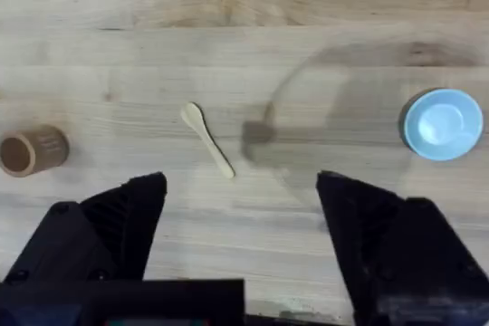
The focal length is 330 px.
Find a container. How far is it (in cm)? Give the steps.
Location: (32, 151)
Edge pixels: (27, 128), (37, 172)
Size in the image = √((37 - 27)² + (172 - 128)²) = 45 px
Physical size ≈ 5.5 cm
Depth = focal length · physical size / size in the image = 330 · 5.5 / 45 = 40.3 cm
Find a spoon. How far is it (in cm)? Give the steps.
Location: (208, 140)
Edge pixels: (185, 105), (235, 172)
Size in the image = √((235 - 185)² + (172 - 105)²) = 84 px
Physical size ≈ 10.5 cm
Depth = focal length · physical size / size in the image = 330 · 10.5 / 84 = 41.2 cm
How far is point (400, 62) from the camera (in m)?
0.372
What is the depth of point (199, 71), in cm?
40.9
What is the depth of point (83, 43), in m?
0.427
